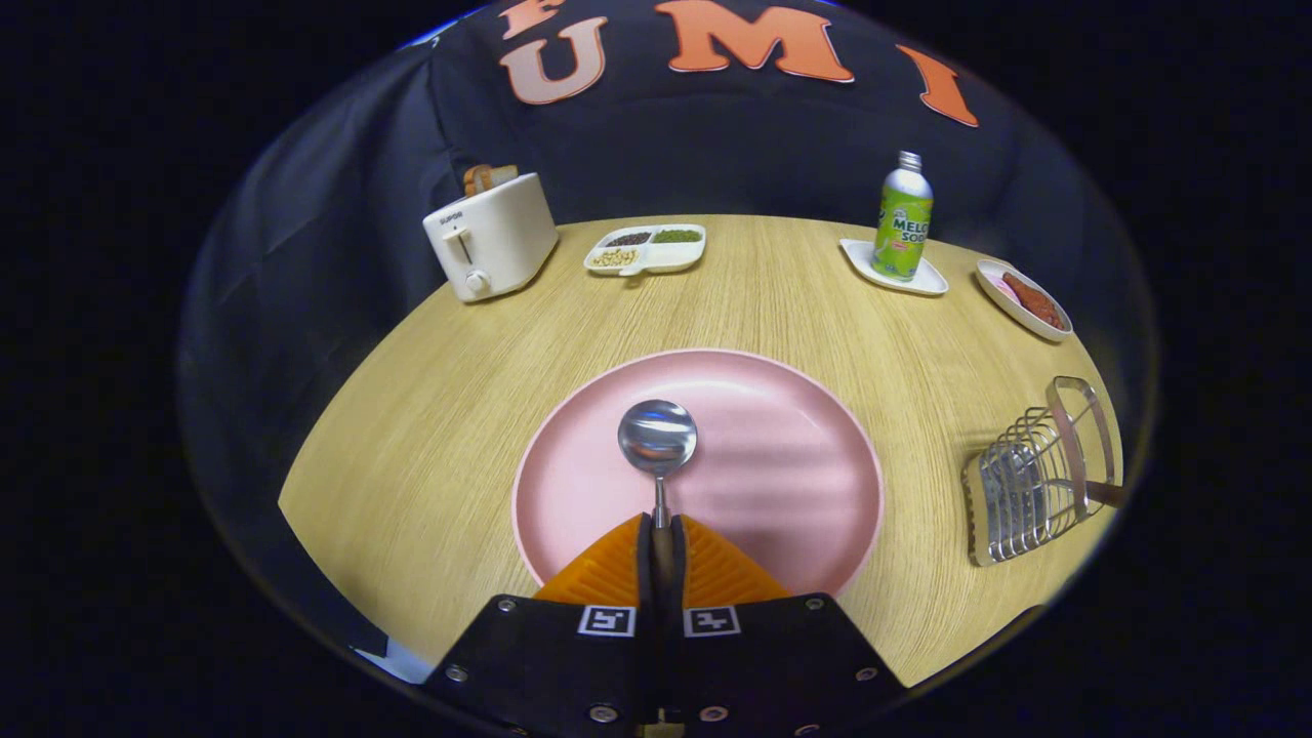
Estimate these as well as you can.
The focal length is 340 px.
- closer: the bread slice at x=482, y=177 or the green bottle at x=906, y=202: The green bottle.
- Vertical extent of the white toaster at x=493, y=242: 14.3cm.
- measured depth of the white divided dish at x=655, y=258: 37.9cm.
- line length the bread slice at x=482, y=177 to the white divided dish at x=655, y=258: 27.6cm.
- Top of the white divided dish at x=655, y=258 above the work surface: 2.0cm.
